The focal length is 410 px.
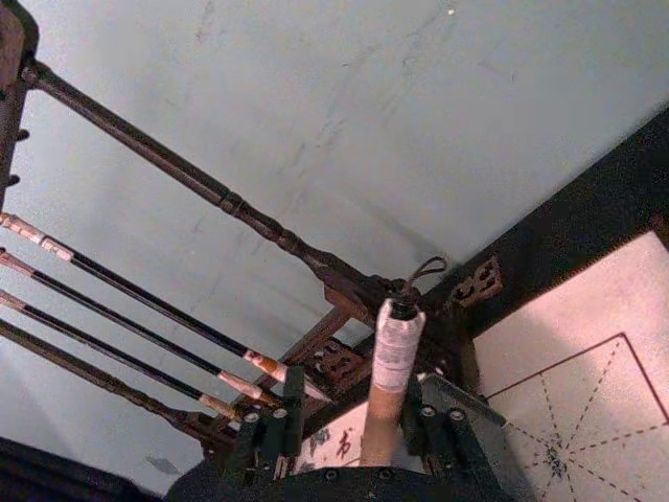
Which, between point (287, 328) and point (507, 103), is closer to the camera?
point (507, 103)

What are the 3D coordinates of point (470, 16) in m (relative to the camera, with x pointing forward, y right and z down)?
(0.265, 0.090, -0.153)

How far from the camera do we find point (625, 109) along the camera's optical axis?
0.937 feet

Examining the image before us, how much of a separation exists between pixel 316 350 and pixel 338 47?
22.1cm

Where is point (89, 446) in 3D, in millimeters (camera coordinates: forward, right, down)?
(792, -471, 378)

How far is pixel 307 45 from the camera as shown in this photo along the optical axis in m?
0.291

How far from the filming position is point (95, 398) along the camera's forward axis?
0.670 meters

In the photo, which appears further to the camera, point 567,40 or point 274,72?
point 274,72

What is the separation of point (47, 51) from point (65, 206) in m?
0.156

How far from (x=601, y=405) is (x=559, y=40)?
0.224m

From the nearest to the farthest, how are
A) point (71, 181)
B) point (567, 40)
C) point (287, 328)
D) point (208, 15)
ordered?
point (567, 40) → point (208, 15) → point (71, 181) → point (287, 328)

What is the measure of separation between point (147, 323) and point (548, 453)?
46.6 centimetres

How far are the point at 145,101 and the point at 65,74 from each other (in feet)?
0.221

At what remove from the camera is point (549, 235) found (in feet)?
0.998

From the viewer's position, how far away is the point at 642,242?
232 millimetres

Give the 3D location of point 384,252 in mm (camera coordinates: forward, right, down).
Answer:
(396, 50, 1)

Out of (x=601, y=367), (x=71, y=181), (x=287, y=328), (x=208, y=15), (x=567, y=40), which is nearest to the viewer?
(x=601, y=367)

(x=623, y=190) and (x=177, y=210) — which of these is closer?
(x=623, y=190)

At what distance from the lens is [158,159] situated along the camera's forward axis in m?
0.232

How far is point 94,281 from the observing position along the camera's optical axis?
0.487 metres

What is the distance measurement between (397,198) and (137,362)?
257mm

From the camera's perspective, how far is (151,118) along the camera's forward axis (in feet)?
1.125

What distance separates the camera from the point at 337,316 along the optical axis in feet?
0.932
